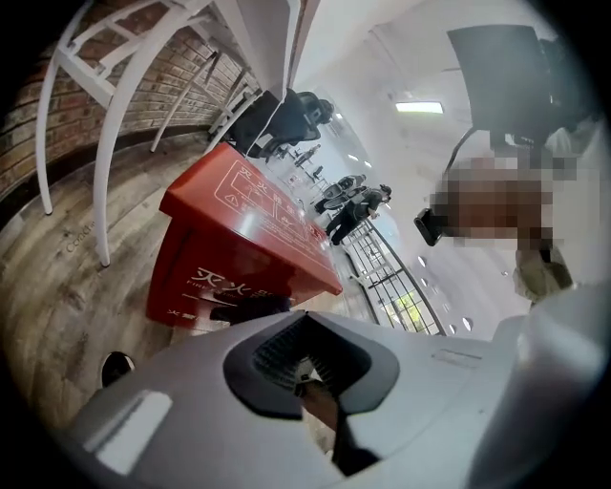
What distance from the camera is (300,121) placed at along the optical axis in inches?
36.68

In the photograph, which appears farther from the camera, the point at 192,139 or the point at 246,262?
the point at 192,139

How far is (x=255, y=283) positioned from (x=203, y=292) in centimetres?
10.9

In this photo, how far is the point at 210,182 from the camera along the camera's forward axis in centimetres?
14.8

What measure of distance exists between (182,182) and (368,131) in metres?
4.609

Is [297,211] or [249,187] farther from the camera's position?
[297,211]

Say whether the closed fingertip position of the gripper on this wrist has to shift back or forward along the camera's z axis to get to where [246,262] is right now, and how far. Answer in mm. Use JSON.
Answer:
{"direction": "forward", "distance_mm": 82}

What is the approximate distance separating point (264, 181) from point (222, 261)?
0.567 feet

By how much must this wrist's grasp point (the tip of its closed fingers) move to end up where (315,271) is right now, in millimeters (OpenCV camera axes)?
(12, 2, 152)

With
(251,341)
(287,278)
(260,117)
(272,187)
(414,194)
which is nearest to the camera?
(251,341)

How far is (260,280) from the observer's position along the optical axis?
232mm

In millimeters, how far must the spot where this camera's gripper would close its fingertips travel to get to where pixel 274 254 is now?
103

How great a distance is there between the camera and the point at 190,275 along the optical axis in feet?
0.623

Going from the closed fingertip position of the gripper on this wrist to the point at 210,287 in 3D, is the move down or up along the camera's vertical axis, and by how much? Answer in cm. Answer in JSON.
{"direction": "down", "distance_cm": 2.8}

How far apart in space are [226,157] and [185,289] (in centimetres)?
24.6

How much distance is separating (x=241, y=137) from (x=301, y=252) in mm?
1343

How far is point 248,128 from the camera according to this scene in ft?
3.272

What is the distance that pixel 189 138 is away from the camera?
3.178 ft

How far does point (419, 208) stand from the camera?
4.179m

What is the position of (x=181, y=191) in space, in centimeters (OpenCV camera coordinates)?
(-11.9, -4.9, 11.1)

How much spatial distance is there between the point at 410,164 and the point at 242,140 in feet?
15.260

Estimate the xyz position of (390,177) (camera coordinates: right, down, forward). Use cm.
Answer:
(272.1, -204.8, 392.3)

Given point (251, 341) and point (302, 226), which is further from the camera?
point (302, 226)

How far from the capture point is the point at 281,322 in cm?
9.0

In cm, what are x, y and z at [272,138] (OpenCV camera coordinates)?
(-28.0, -91.4, 108.9)

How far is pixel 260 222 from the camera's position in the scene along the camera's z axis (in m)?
0.196

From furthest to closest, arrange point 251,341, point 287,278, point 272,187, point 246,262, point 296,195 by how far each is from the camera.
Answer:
point 296,195 > point 272,187 > point 287,278 > point 246,262 > point 251,341
